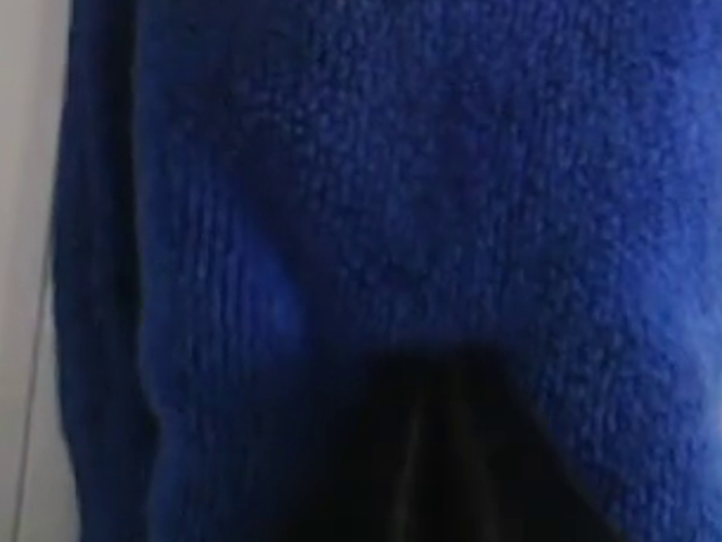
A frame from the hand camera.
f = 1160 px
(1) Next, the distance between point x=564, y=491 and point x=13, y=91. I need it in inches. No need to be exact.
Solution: 4
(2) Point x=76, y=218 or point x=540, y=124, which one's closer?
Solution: point x=540, y=124
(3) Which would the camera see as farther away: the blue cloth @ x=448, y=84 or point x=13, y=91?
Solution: point x=13, y=91
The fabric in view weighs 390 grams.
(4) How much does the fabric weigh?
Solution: The fabric weighs 390 grams.
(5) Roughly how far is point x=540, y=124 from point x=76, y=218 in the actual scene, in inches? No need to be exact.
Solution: 2
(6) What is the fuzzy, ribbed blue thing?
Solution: It is a piece of textured fabric, probably a towel.
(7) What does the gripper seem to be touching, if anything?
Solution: Possibly the blue fabric
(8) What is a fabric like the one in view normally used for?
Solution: Drying or wiping things
